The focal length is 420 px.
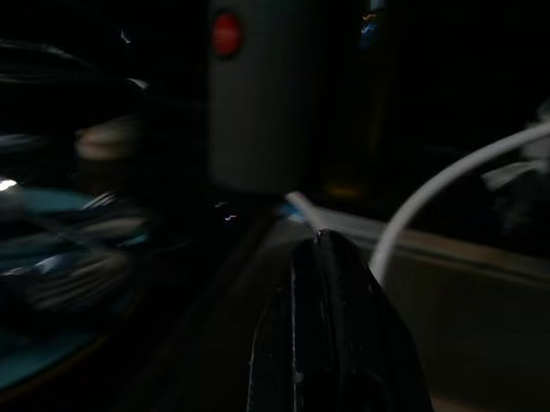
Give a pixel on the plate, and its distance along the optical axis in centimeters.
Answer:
(21,359), 19.9 centimeters

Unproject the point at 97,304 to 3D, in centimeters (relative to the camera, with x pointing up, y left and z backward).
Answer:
(-5.3, 9.5, -22.7)

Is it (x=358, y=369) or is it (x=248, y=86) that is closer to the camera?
(x=358, y=369)

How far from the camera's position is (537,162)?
1.318ft

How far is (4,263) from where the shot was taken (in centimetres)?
24.5

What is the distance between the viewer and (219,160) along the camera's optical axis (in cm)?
45.7

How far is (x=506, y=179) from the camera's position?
417 millimetres

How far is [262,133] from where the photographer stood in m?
0.424

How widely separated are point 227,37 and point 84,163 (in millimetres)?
232

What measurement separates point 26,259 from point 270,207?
0.261m

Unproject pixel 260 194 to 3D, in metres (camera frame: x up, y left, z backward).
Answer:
(0.013, 0.016, -0.456)

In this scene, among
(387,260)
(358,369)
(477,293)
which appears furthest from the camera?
(477,293)

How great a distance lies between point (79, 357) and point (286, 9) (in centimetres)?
31.6

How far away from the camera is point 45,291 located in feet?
0.743

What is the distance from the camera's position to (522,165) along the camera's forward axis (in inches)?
16.14

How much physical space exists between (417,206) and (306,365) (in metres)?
0.272

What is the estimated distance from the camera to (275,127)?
0.422m

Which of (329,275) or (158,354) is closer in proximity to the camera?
(329,275)
